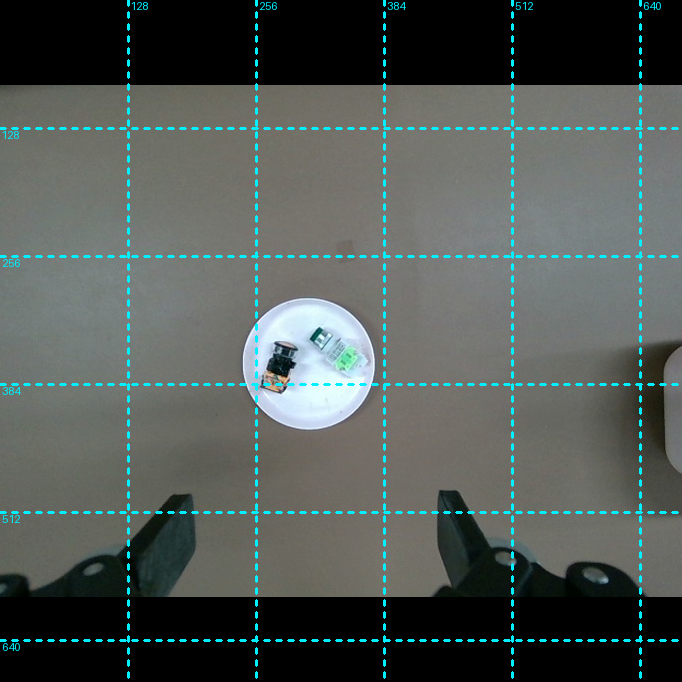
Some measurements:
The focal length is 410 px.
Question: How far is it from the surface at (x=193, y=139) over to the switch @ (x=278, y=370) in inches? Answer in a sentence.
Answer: Measured in 3D, the distance from the surface at (x=193, y=139) to the switch @ (x=278, y=370) is 13.6 inches.

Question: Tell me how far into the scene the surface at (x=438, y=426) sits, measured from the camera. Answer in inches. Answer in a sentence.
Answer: Seen from the camera, the surface at (x=438, y=426) lies at a depth of 23.5 inches.

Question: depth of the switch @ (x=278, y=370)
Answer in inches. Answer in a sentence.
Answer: The z-distance from the camera to the switch @ (x=278, y=370) is 22.3 inches.

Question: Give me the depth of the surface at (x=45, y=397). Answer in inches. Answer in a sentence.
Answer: The surface at (x=45, y=397) appears at a camera distance of 23.9 inches.

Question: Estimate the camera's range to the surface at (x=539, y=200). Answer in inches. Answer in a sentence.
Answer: Relative to the camera, the surface at (x=539, y=200) sits at a depth of 22.6 inches.

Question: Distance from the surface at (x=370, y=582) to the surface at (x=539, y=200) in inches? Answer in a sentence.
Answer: Going straight from the surface at (x=539, y=200) to the surface at (x=370, y=582) covers 23.9 inches.

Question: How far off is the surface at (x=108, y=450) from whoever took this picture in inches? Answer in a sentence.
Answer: In camera coordinates, the surface at (x=108, y=450) has a depth of 24.0 inches.

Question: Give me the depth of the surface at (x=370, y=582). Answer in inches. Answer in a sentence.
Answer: The surface at (x=370, y=582) has a depth from the camera of 24.2 inches.

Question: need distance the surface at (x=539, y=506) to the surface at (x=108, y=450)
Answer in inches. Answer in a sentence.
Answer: The segment joining the surface at (x=539, y=506) and the surface at (x=108, y=450) has a length of 25.4 inches.

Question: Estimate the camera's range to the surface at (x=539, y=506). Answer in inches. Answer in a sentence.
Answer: From where the picture was taken, the surface at (x=539, y=506) is about 23.7 inches away.

